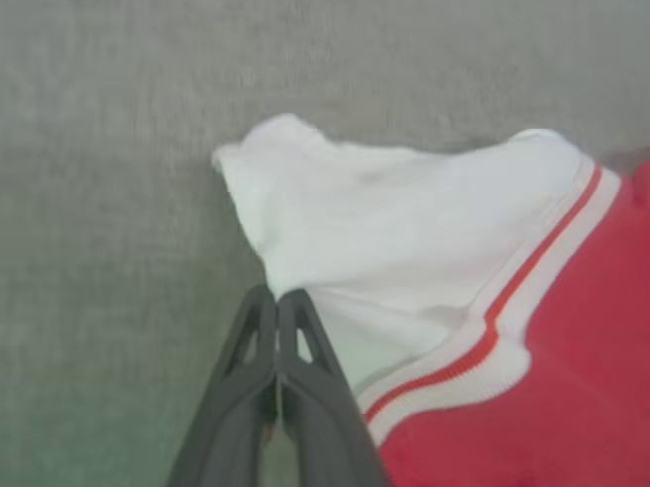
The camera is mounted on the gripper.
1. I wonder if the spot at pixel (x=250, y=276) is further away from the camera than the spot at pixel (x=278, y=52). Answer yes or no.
no
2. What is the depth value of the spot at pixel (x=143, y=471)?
About 12.2 cm from the camera.
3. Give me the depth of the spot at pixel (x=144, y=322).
The spot at pixel (x=144, y=322) sits about 13.0 cm away.
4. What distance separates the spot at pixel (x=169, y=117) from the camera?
15.0 cm from the camera.
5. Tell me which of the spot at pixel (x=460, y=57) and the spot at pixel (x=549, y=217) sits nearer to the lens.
The spot at pixel (x=549, y=217) sits closer.
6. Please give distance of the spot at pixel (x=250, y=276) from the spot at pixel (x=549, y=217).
I'd say 10.0 cm.
